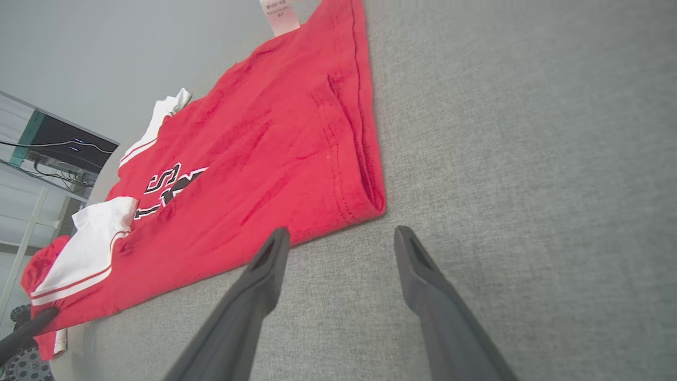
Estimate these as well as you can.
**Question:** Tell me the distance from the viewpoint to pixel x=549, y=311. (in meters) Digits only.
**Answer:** 0.095

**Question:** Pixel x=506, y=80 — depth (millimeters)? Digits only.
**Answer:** 129

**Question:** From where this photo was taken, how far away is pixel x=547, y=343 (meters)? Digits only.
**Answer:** 0.092

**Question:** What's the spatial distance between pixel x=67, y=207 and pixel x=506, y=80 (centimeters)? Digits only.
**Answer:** 252.6

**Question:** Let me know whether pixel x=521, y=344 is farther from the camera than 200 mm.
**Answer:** no

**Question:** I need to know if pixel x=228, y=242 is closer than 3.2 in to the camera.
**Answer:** no

